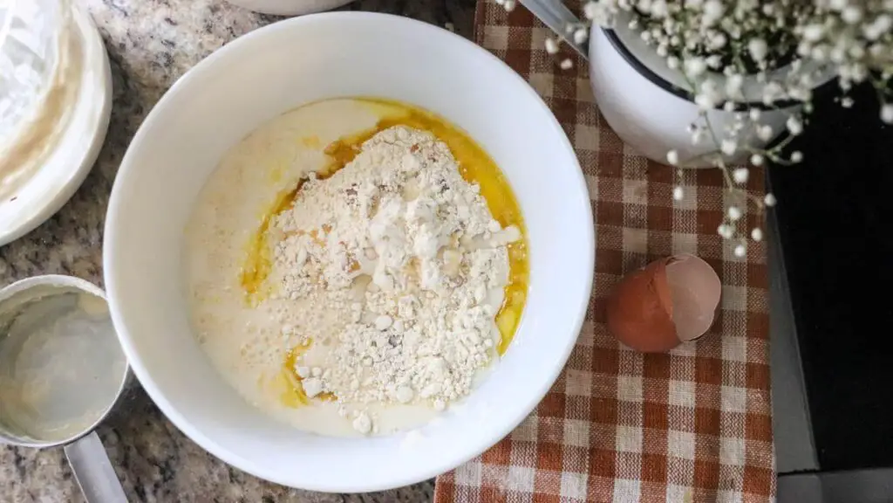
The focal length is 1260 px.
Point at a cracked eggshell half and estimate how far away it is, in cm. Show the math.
Location: (664, 303)
Endpoints: (609, 330), (718, 277)
Span in pixels = √((718 - 609)² + (330 - 277)²) = 121 px
True span ≈ 6.1 cm
Distance from the camera = focal length · true span / span in pixels = 1260 · 6.1 / 121 = 63.5 cm
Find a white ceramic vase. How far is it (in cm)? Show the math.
Location: (664, 99)
Endpoints: (590, 70), (771, 140)
Span in pixels = √((771 - 590)² + (140 - 70)²) = 194 px
True span ≈ 8.9 cm
Distance from the camera = focal length · true span / span in pixels = 1260 · 8.9 / 194 = 57.8 cm
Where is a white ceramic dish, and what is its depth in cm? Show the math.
Location: (268, 95)
Endpoints: (114, 313), (575, 159)
Span in pixels = √((575 - 114)² + (313 - 159)²) = 486 px
True span ≈ 24.0 cm
Distance from the camera = focal length · true span / span in pixels = 1260 · 24.0 / 486 = 62.2 cm
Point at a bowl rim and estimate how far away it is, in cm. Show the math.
Location: (185, 420)
Endpoints: (106, 273), (592, 251)
Span in pixels = √((592 - 106)² + (273 - 251)²) = 486 px
True span ≈ 23.1 cm
Distance from the camera = focal length · true span / span in pixels = 1260 · 23.1 / 486 = 59.9 cm
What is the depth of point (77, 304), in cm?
66.2
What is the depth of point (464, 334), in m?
0.64
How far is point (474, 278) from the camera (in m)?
0.65
